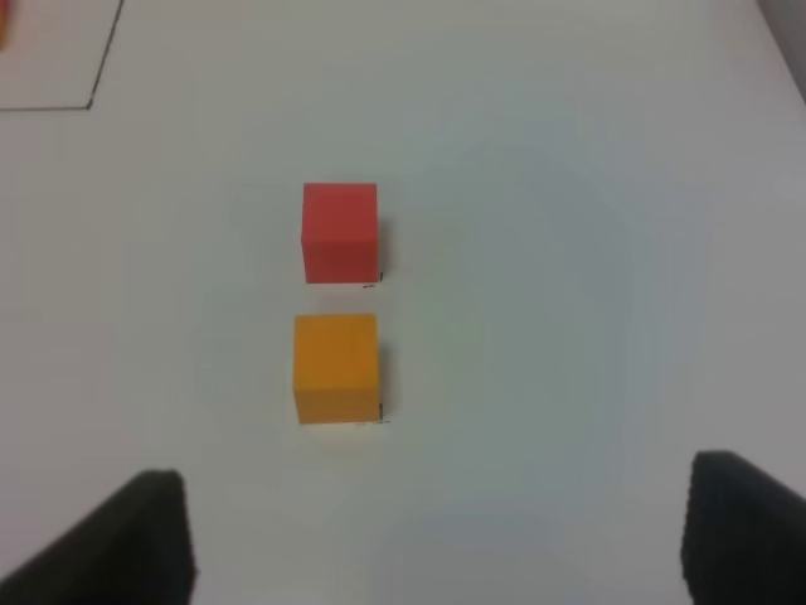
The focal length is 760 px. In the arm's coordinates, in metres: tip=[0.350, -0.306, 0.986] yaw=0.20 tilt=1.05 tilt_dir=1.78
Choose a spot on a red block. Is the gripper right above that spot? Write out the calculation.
Red block: at (340, 211)
Spot straight below the gripper: below the image
Gap right in the image ≈ -0.033 m
Gap up in the image ≈ 0.246 m
Image right, in the arm's axes = (cos(yaw), sin(yaw)) = (cos(0.20), sin(0.20)) = (0.980, 0.199)
Image up, in the arm's axes = (-sin(yaw), cos(yaw)) = (-0.199, 0.980)
Move = gap right * image right + gap up * image up = -0.033 * (0.980, 0.199) + 0.246 * (-0.199, 0.980) = (-0.081, 0.235) m
Goal = tip + move = (0.350, -0.306) + (-0.081, 0.235) = (0.269, -0.071) m
Length of the move = sqrt((-0.081)^2 + 0.235^2) = 0.249 m
Lined up (within 0.02 m)? 0.249 >= 0.02, so no
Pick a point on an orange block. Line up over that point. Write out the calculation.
Orange block: at (336, 381)
Spot straight below the gripper: below the image
Gap right in the image ≈ -0.031 m
Gap up in the image ≈ 0.141 m
Image right, in the arm's axes = (cos(yaw), sin(yaw)) = (cos(0.20), sin(0.20)) = (0.980, 0.199)
Image up, in the arm's axes = (-sin(yaw), cos(yaw)) = (-0.199, 0.980)
Move = gap right * image right + gap up * image up = -0.031 * (0.980, 0.199) + 0.141 * (-0.199, 0.980) = (-0.058, 0.132) m
Goal = tip + move = (0.350, -0.306) + (-0.058, 0.132) = (0.292, -0.174) m
Length of the move = sqrt((-0.058)^2 + 0.132^2) = 0.144 m
Lined up before the move (within 0.02 m)? 0.144 >= 0.02, so no
